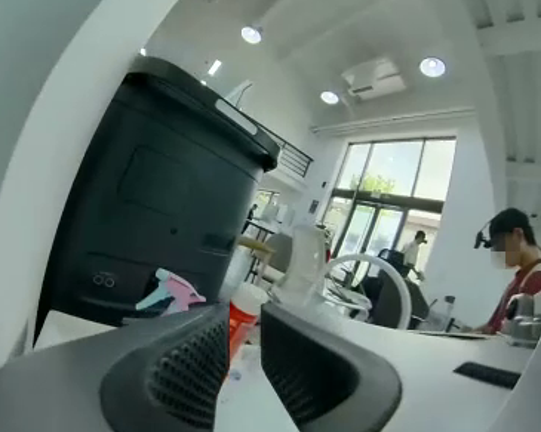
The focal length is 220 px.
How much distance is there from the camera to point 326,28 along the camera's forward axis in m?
4.49

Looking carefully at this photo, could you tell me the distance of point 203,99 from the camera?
420mm

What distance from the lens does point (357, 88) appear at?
566.6 centimetres

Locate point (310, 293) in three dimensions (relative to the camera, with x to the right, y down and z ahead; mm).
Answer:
(215, 412, 1163)

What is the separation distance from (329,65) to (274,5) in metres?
2.37

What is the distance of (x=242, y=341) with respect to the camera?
38.4cm

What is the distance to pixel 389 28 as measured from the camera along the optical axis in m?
3.79

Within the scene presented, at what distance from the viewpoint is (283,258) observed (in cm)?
161.9

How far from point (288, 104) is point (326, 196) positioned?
324.0 cm

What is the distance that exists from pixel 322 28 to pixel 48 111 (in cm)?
653.1

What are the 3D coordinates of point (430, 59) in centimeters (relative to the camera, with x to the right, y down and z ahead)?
(351.7, -323.1, 367.6)

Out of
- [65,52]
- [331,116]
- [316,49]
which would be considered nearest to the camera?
[65,52]

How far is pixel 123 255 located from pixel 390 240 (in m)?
6.32

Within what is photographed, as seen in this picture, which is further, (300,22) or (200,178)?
(300,22)

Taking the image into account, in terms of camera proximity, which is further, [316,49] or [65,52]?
[316,49]

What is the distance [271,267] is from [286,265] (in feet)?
0.43

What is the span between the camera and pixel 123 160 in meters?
0.40

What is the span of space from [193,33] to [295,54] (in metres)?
2.96

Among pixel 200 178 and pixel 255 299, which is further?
pixel 200 178

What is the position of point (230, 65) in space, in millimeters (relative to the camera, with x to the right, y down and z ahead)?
(-1058, -4302, 5522)

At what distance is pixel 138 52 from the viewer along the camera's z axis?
1.033 ft

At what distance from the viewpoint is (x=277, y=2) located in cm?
398.9

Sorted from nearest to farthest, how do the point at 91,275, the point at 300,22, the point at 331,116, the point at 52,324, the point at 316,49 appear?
the point at 52,324
the point at 91,275
the point at 300,22
the point at 316,49
the point at 331,116
